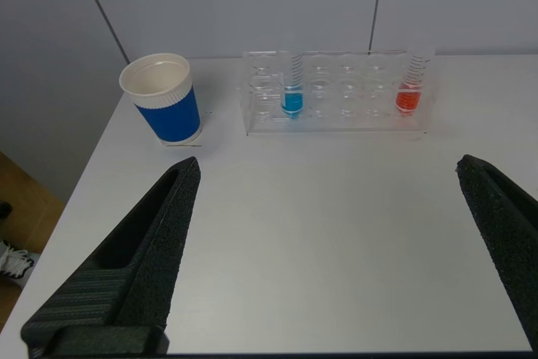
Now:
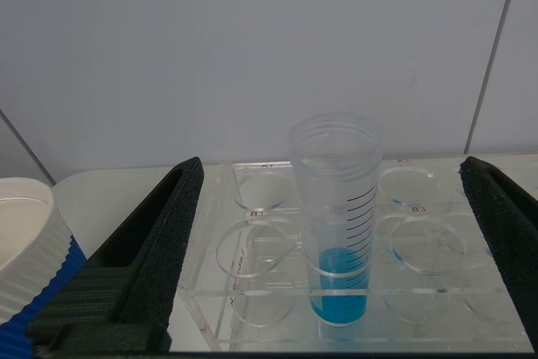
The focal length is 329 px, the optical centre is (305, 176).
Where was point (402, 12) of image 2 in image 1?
out of view
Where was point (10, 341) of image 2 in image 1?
[177, 111]
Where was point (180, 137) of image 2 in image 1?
[213, 37]
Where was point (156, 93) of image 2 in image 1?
[202, 10]
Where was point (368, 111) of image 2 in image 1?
[321, 26]
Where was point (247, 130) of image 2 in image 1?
[253, 34]
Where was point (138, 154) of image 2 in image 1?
[188, 47]
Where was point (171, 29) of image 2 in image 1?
out of view
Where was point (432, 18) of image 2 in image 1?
out of view
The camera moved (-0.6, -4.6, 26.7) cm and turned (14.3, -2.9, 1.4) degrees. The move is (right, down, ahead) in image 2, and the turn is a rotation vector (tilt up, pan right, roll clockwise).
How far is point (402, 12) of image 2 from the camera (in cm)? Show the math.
Same point in image 1: out of view, so can't triangulate
Depth by eye ≈ 23.5 cm
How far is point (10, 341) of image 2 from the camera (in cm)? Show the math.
Same point in image 1: (177, 111)
Lens distortion: small
Corrected for the turn = (177, 111) rotated by (-14.3, 2.9, -1.4) degrees = (197, 197)
Disparity in x = 197 − 10 = 187 px
Pixels from centre = 197 − 305 = -108 px
Depth = (focal length × move right − pixels from centre × move ahead) / disparity = (329 × (-0.6) − (-108) × 26.7) / 187 = (-197.4 − (-2883.6)) / 187 = 2686.2 / 187 = 14.4 cm
